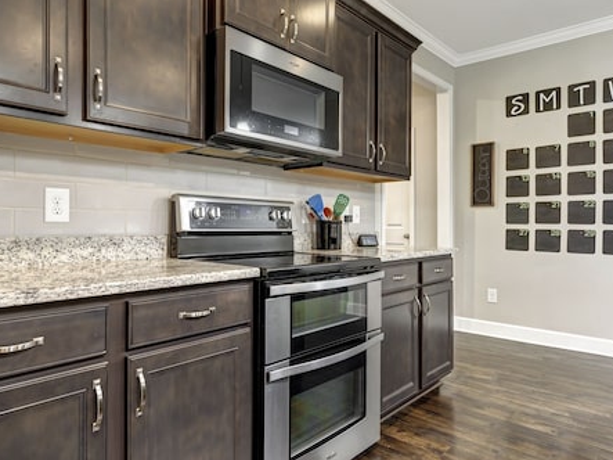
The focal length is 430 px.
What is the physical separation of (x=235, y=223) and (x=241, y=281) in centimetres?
64

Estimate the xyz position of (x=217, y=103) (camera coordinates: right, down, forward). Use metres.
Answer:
(-0.34, -0.49, 1.67)

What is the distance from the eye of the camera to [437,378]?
2634mm

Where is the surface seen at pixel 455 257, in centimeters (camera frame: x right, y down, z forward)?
(148, 27, 433)

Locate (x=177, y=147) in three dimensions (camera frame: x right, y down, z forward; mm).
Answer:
(-526, -336, 1757)

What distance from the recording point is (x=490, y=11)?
335cm

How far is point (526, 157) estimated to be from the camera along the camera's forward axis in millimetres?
3871

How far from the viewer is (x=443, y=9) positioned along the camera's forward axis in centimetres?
331

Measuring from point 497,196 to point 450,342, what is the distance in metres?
1.85

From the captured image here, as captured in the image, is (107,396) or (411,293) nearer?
(107,396)

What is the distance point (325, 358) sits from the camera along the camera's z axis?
173cm

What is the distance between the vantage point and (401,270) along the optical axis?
7.57ft

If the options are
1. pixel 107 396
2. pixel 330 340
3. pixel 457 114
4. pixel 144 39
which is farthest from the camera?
pixel 457 114

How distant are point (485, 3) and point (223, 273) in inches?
119

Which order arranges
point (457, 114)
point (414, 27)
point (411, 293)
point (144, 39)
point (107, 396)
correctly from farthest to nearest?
1. point (457, 114)
2. point (414, 27)
3. point (411, 293)
4. point (144, 39)
5. point (107, 396)

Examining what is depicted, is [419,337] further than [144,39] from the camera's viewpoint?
Yes

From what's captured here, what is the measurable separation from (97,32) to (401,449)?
212 cm

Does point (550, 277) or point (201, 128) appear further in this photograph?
point (550, 277)

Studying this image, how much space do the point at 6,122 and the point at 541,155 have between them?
386 centimetres

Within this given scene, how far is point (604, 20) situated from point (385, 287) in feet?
10.0

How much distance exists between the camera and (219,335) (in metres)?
1.42

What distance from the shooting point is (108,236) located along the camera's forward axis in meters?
1.71

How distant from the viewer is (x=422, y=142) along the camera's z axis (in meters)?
4.57
